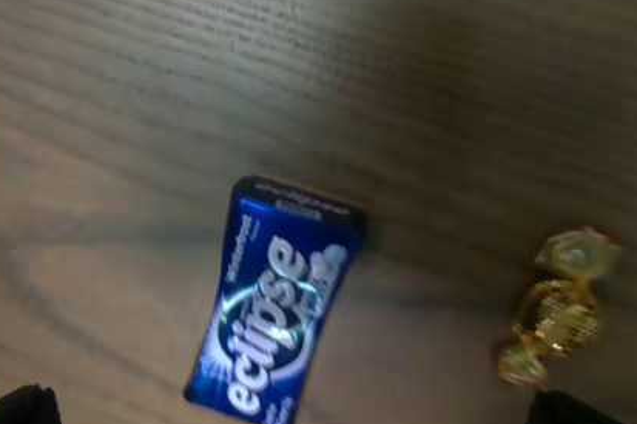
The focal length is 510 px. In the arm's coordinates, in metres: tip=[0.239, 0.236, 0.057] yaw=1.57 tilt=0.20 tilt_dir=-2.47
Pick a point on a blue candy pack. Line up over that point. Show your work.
Blue candy pack: pixel (275, 321)
Where the gripper would land: (322, 288)
Offset right in the image ≈ -0.014 m
Offset up in the image ≈ -0.012 m
Image right, in the arm's axes = (cos(yaw), sin(yaw)) = (cos(1.57), sin(1.57)) = (0.001, 1.000)
Image up, in the arm's axes = (-sin(yaw), cos(yaw)) = (-1.000, 0.001)
Move = offset right * image right + offset up * image up = -0.014 * (0.001, 1.000) + (-0.012) * (-1.000, 0.001) = (0.012, -0.014) m
Goal = tip + move = (0.239, 0.236) + (0.012, -0.014) = (0.251, 0.222) m
Distance to move = sqrt(0.012^2 + (-0.014)^2) = 0.018 m
Lined up before the move (within 0.02 m)? 0.018 < 0.02, so yes
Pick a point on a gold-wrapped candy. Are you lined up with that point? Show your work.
Gold-wrapped candy: pixel (554, 309)
Where the gripper would land: (322, 288)
Offset right in the image ≈ 0.068 m
Offset up in the image ≈ -0.006 m
Image right, in the arm's axes = (cos(yaw), sin(yaw)) = (cos(1.57), sin(1.57)) = (0.001, 1.000)
Image up, in the arm's axes = (-sin(yaw), cos(yaw)) = (-1.000, 0.001)
Move = offset right * image right + offset up * image up = 0.068 * (0.001, 1.000) + (-0.006) * (-1.000, 0.001) = (0.006, 0.068) m
Goal = tip + move = (0.239, 0.236) + (0.006, 0.068) = (0.245, 0.304) m
Distance to move = sqrt(0.006^2 + 0.068^2) = 0.068 m
Lined up (within 0.02 m)? 0.068 >= 0.02, so no
